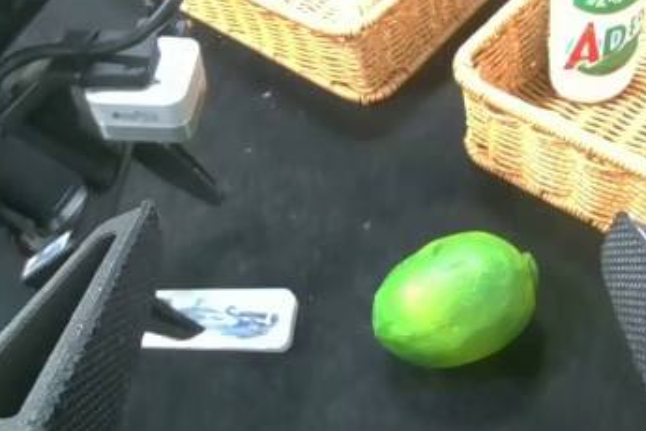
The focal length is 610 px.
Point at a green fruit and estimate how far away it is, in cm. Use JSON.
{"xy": [455, 300], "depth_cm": 28.1}
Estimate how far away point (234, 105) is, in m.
0.48
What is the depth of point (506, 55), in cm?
37.1
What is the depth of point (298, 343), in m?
0.36
